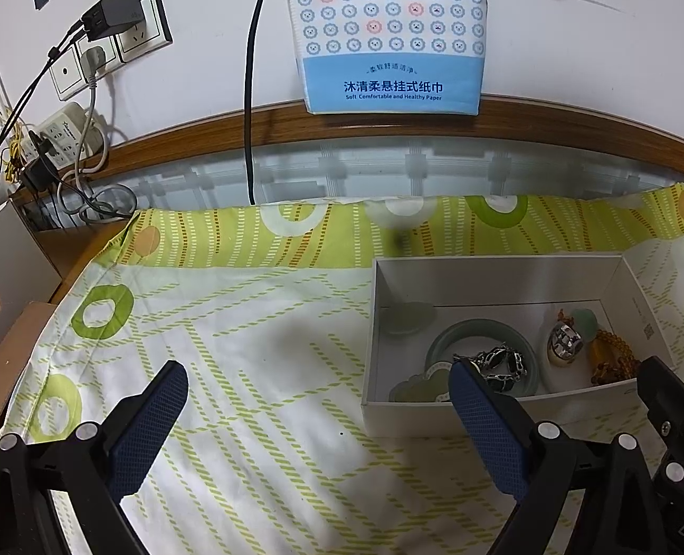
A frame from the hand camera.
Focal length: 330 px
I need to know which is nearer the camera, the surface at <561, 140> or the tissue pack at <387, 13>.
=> The tissue pack at <387, 13>.
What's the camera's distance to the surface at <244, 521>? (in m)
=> 0.129 metres.
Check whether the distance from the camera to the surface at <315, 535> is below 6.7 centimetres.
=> No.
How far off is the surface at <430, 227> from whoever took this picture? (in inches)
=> 10.6 inches.
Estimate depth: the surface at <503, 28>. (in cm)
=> 21.6 centimetres.
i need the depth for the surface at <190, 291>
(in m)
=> 0.254 metres.
